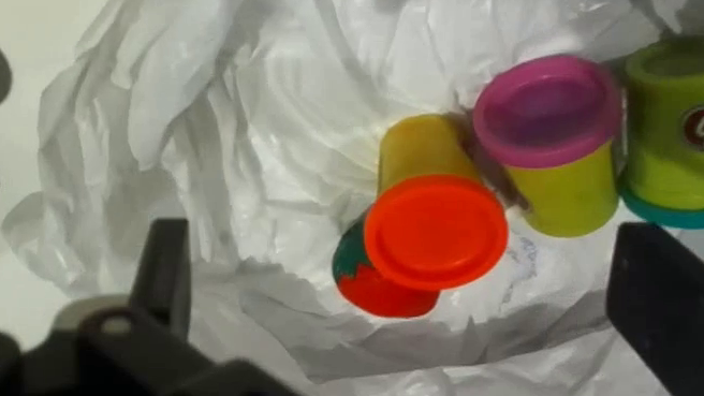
line length point column 656, row 336 to the plastic bag located at column 207, row 16 (inches) = 6.1
camera-to-plastic bag located at column 207, row 16 distance (inches) = 9.5
point column 571, row 0 camera range (inches) = 11.6
range point column 134, row 272 to point column 64, row 114 (inches) = 2.7
camera distance point column 469, row 157 minus point column 656, row 336 (inches) = 6.2
depth to point column 440, row 103 (inches) = 12.4
depth at point column 64, row 114 (inches) = 9.8
Euclidean distance point column 571, row 0 to point column 440, row 103 (inches) = 2.4
